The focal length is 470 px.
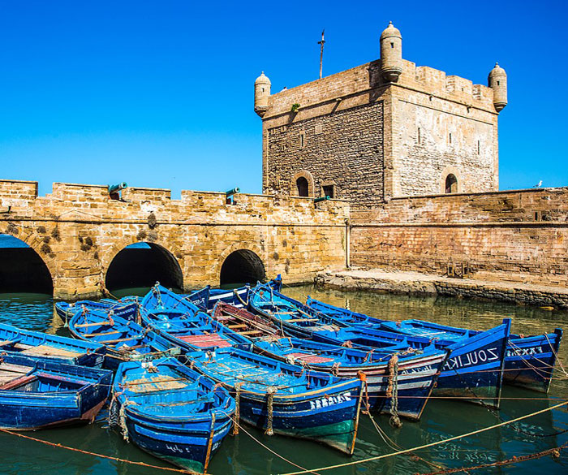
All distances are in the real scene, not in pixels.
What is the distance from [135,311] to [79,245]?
173 inches

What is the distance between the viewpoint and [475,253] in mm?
18234

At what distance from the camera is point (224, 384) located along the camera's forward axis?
696 centimetres

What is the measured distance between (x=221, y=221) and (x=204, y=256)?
1498 millimetres

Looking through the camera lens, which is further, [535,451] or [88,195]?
[88,195]

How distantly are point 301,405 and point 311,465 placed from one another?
2.41ft

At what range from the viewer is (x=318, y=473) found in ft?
18.9

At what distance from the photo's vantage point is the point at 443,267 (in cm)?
1919

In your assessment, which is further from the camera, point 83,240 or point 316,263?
point 316,263

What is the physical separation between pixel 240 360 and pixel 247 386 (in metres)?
1.32

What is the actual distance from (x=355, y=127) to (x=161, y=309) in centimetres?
1426

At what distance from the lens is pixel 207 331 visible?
1014 centimetres

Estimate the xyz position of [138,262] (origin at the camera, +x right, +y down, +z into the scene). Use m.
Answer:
(-6.97, 1.20, 22.47)

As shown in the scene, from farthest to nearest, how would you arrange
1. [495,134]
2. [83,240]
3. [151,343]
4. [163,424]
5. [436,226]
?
[495,134] > [436,226] > [83,240] > [151,343] > [163,424]

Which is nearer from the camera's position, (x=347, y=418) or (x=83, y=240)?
(x=347, y=418)

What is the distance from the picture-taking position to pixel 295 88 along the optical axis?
2511 centimetres

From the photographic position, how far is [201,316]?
1115cm

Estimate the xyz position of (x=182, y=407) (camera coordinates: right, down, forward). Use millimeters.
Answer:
(-1381, 2319, 6418)

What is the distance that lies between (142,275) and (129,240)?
256 inches

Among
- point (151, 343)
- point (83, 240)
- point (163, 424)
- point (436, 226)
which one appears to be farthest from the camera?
point (436, 226)

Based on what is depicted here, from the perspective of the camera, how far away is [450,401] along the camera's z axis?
7.85m

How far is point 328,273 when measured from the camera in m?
20.5

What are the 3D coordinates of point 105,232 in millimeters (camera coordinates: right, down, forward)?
(-5896, -161, 15539)
